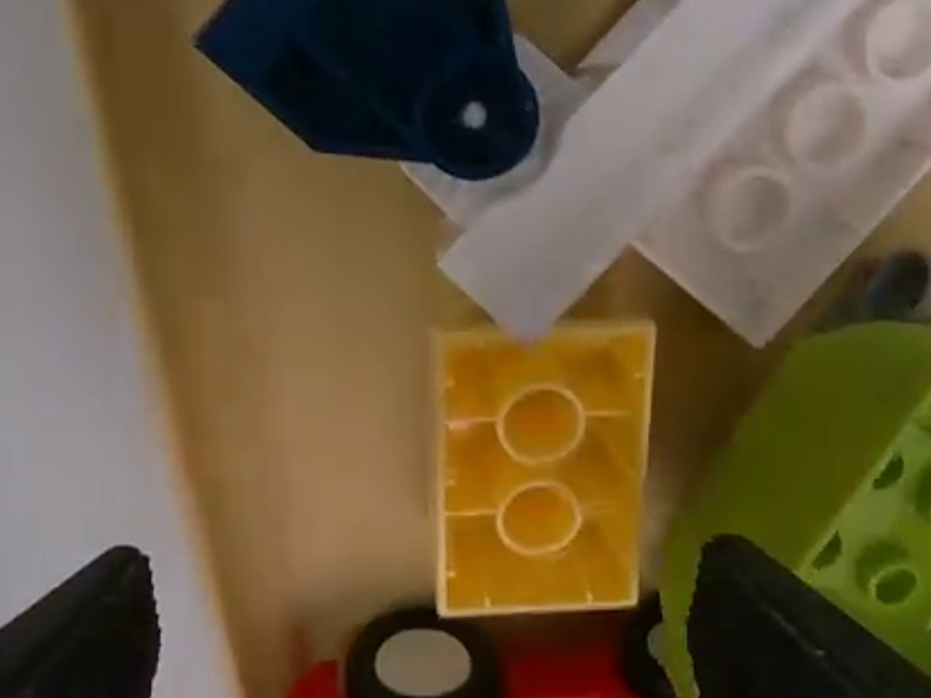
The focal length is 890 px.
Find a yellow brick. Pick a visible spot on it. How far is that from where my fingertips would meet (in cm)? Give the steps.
Where the fingertips would meet: at (428, 590), depth ≈ 9.5 cm
Yellow brick: at (541, 468), depth ≈ 13.9 cm
Ahead = object depth − fingertip depth = 13.9 − 9.5 = 4.4 cm
Right of the fingertips ≈ 1.8 cm
Down from the fingertips ≈ -0.3 cm
Straight-line distance = √(ahead² + right² + down²) = √(4.4² + 1.8² + (-0.3)²) = 4.8 cm
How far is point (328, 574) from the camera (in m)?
0.165
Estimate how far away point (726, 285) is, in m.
0.139
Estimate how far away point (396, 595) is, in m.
0.167
